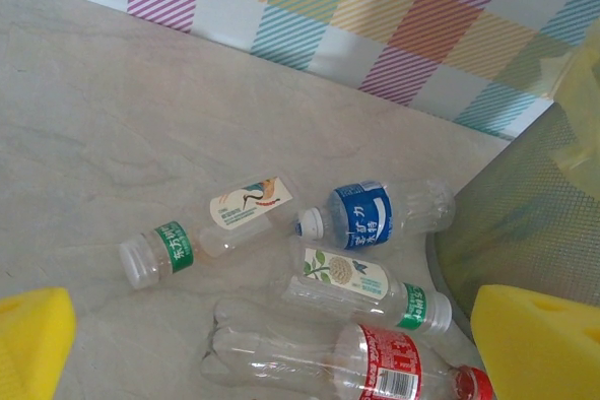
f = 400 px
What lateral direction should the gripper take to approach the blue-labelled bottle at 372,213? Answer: right
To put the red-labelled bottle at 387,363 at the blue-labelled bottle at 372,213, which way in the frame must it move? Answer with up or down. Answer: up
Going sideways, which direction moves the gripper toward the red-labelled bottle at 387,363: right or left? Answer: right
